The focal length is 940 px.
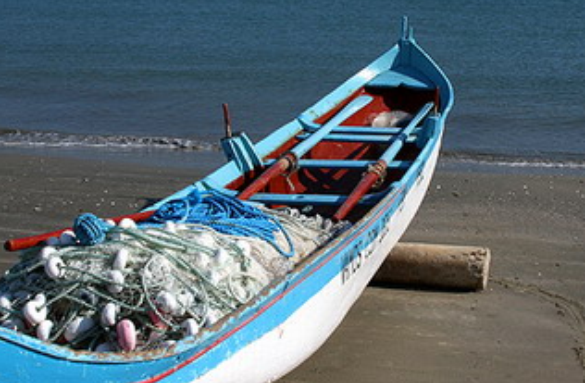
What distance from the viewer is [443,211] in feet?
33.1

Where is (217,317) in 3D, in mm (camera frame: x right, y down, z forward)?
(-353, 595, 4518)

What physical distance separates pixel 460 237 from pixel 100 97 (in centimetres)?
1109

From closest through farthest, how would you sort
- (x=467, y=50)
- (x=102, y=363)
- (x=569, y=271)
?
(x=102, y=363) < (x=569, y=271) < (x=467, y=50)

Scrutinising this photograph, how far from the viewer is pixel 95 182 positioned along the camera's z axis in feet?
37.3

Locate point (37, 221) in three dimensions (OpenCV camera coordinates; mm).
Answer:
(-2543, 293, 9633)

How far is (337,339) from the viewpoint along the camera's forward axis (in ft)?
22.2

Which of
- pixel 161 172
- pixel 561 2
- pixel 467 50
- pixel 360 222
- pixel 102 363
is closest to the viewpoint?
pixel 102 363

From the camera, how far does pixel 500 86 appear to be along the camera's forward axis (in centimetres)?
1957

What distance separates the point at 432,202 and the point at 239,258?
5680 mm

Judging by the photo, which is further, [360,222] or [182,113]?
[182,113]

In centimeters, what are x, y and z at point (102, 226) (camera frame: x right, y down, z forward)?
(-94, 17, 478)

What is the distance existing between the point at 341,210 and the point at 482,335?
1419 mm

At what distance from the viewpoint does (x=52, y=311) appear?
434cm

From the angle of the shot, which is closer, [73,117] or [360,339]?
[360,339]

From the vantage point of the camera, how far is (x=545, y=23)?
35289 mm

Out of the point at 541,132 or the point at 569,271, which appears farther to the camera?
the point at 541,132

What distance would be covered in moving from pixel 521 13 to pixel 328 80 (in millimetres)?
22181

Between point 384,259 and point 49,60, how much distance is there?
18328mm

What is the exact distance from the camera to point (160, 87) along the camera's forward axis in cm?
1957

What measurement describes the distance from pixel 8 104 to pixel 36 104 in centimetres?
53

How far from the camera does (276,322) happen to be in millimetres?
4801

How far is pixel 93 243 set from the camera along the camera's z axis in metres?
4.66
